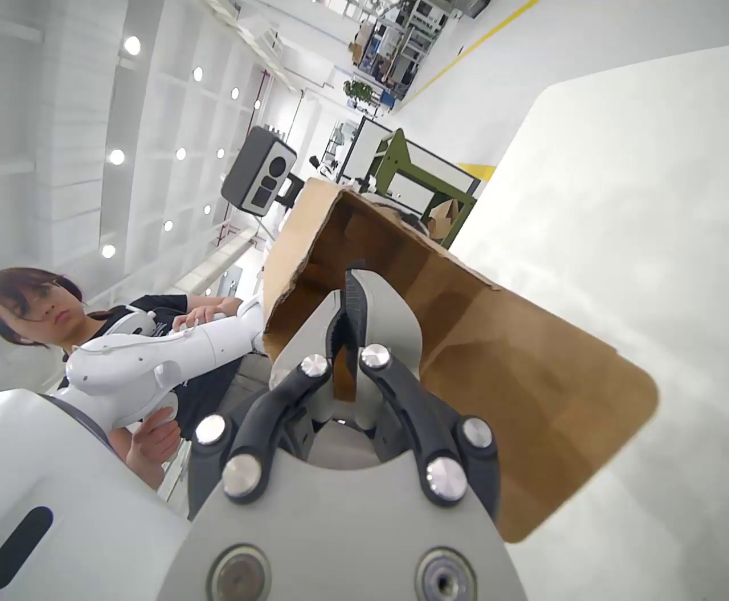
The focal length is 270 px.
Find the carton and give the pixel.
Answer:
[513, 371]

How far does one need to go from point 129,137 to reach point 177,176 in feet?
3.073

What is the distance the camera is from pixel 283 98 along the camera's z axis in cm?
476.5

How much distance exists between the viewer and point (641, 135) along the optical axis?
0.265m

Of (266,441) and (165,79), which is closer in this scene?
(266,441)

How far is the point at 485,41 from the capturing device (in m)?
1.986

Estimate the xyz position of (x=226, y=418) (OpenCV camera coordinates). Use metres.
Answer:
(-0.036, 0.035, 0.070)

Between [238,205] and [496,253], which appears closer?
[238,205]

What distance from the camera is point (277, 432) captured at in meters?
0.067

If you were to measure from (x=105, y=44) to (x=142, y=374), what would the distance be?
4575 millimetres

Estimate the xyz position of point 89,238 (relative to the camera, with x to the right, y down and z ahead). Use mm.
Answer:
(-3654, -637, 3380)

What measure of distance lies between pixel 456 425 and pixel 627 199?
343 millimetres

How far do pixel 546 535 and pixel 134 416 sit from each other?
1.856 feet

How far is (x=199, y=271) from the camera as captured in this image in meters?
5.122

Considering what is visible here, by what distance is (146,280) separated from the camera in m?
4.409

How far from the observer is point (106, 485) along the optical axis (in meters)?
0.261

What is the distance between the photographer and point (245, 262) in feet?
17.836

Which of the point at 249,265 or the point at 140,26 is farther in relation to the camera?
the point at 249,265
